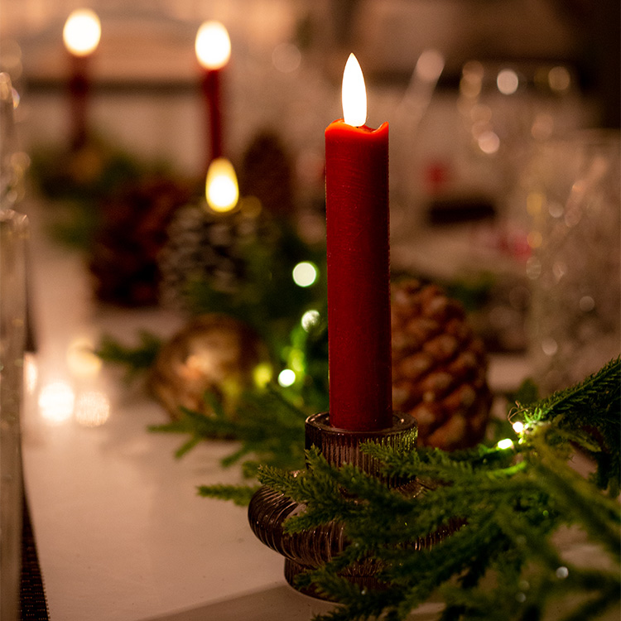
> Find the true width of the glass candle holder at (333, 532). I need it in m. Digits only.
0.071
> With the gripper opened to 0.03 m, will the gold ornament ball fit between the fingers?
No.
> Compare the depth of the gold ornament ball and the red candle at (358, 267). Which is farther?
gold ornament ball
